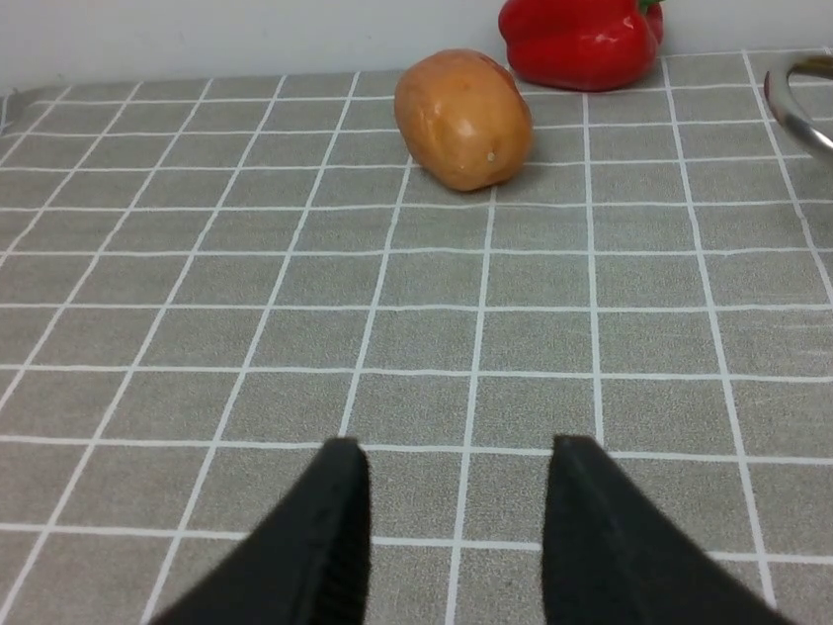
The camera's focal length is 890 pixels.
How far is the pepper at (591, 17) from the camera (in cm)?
49.8
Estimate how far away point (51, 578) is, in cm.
28.5
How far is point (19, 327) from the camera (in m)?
0.385
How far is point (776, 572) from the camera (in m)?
0.266
